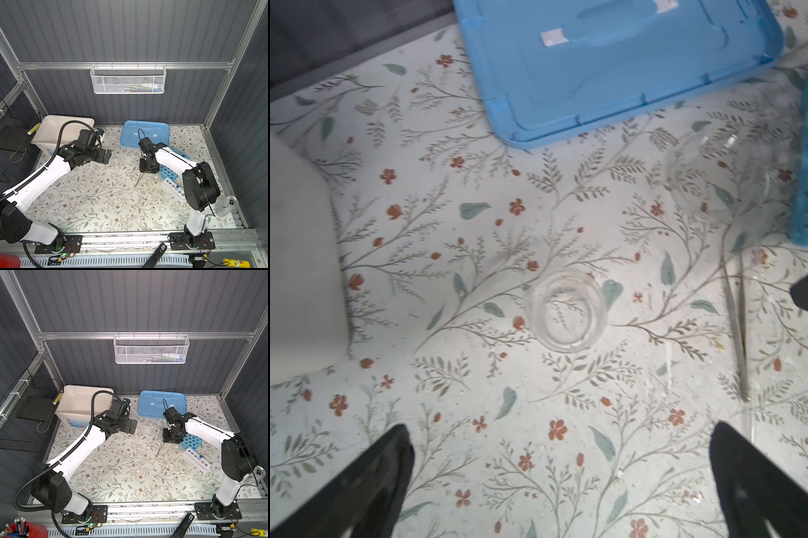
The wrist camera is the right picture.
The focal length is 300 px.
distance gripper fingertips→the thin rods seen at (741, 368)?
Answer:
243 millimeters.
